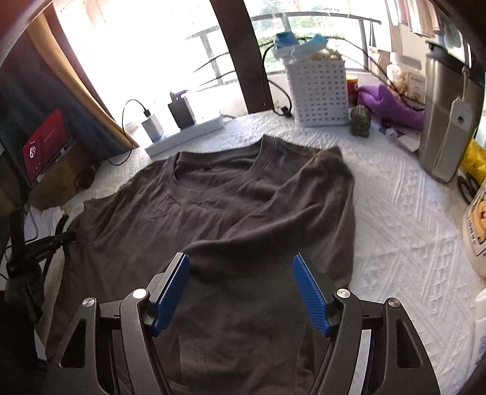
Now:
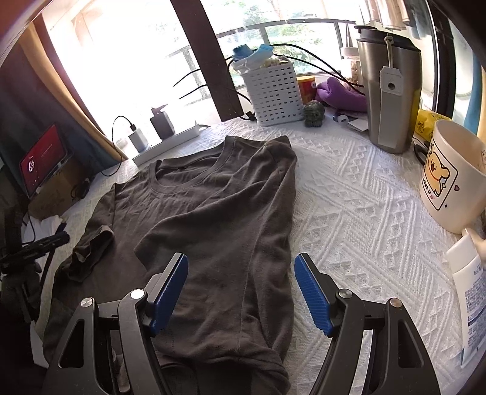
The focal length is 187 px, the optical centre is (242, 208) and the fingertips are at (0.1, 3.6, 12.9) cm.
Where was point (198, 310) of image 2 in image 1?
[244, 362]
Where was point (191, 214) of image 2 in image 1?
[233, 242]
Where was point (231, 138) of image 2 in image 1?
[270, 138]
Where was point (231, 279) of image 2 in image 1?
[284, 328]
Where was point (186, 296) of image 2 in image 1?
[230, 347]
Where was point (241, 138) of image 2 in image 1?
[281, 140]
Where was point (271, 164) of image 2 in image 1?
[326, 182]
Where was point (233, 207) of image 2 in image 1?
[285, 236]
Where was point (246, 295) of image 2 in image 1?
[302, 348]
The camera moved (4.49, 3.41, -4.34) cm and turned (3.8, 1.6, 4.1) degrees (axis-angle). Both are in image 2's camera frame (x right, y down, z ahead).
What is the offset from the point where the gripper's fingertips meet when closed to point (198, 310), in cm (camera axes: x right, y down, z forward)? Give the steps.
Match in image 1: (244, 362)
Lens distortion: too large to triangulate
Depth: about 14.3 cm
Right of the camera: about -3.8 cm
Down from the camera: about 8.9 cm
From the fingertips = (right, down, depth) - fingertips = (-3.8, 8.9, 14.3) - (0.1, 3.6, 12.9) = (-3.9, 5.3, 1.4) cm
Between the fingers? no
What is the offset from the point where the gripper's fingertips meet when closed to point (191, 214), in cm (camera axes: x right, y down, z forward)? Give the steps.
Match in image 1: (233, 242)
Lens distortion: small
With the camera's turn undone = (233, 242) rotated by (-3.8, -1.6, -4.1) degrees = (231, 256)
Shift in y = 256 - 214 = 42 px
Pixels from centre = 256 - 208 = 48 px
Depth = (focal length * move down - pixels from centre * move ahead) / shift = (187 * 3.41 - 48 * (-4.34)) / 42 = (637.67 - (-208.32)) / 42 = 845.99 / 42 = 20.1 cm
Right of the camera = (x - centre x) * depth / focal length = (191 - 242) * 20.1 / 187 = -5.5 cm
Down from the camera = (y - centre y) * depth / focal length = (214 - 208) * 20.1 / 187 = 0.6 cm
From the fingertips = (right, down, depth) - fingertips = (-5.5, 0.6, 20.1) - (0.1, 3.6, 12.9) = (-5.6, -3.0, 7.2) cm
Between the fingers? no
